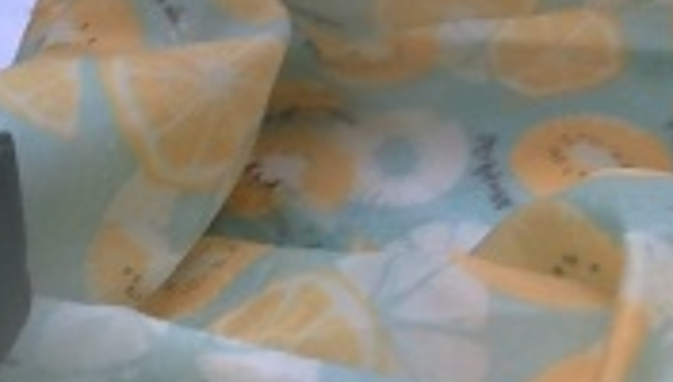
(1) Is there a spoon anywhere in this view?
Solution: No, there is no spoon in view.
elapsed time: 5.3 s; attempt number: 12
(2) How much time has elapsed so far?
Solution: 5.3 s
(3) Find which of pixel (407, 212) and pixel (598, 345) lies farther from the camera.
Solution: Pixel (407, 212).
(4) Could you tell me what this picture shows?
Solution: It shows a close-up, slightly blurry view of a pale blue-green material printed with orange and white fruit slices, with a dark object at the left edge.
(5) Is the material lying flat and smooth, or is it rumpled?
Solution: It is rumpled, with several folds.
